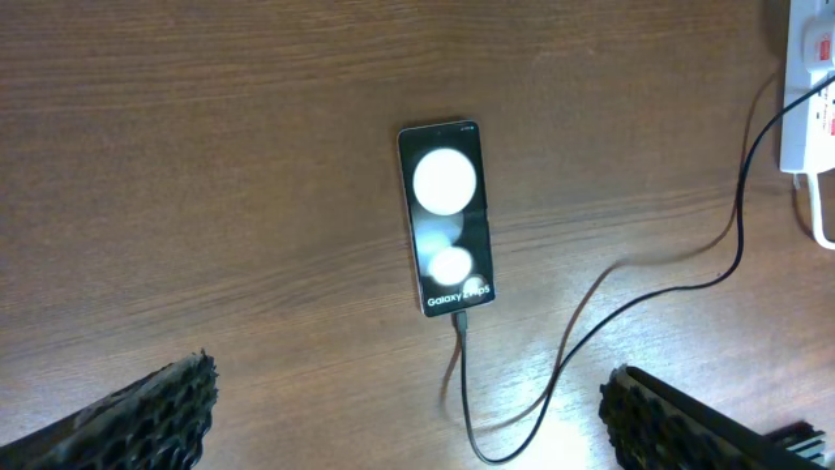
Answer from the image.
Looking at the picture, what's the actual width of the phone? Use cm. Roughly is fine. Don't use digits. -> Seven centimetres
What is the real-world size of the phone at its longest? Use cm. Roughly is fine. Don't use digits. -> Sixteen centimetres
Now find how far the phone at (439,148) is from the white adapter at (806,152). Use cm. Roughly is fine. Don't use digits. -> Forty centimetres
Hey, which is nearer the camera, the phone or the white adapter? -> The phone
